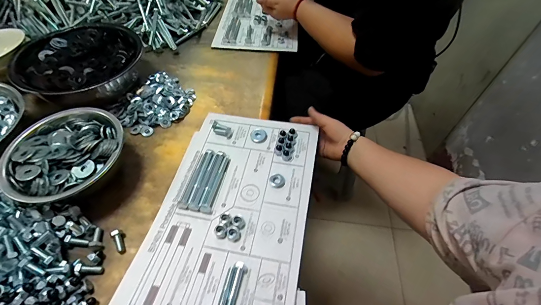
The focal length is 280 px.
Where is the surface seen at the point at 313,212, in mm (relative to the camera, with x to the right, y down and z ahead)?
(195, 270, 1266)

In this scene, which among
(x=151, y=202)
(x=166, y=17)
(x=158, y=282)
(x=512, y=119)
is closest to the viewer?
(x=158, y=282)

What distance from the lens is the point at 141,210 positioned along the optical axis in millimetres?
445

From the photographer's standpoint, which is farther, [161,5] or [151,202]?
[161,5]

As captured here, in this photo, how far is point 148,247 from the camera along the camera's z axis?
0.397 m

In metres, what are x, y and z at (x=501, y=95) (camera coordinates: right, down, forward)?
(0.822, -0.201, 0.998)

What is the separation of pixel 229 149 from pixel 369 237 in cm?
86.2

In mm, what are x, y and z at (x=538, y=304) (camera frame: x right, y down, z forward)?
(157, 89, 164)

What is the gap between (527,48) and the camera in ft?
2.983

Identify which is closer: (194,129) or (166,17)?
(194,129)

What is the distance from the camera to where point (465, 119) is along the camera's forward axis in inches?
47.35

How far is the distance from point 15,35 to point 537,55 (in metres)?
1.402

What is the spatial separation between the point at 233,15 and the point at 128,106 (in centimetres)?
45.6

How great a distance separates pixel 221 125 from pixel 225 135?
2.6 centimetres

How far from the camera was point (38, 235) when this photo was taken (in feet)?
1.260

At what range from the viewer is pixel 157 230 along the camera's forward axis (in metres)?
0.415

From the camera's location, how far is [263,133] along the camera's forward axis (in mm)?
532

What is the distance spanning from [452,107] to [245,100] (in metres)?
1.058

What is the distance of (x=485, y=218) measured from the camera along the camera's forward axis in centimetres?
24.9

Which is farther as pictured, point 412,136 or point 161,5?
point 412,136

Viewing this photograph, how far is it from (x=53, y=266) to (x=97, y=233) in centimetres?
6.1

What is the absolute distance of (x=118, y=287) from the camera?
36.4cm

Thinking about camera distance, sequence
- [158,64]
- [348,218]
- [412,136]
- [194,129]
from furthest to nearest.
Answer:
[412,136], [348,218], [158,64], [194,129]
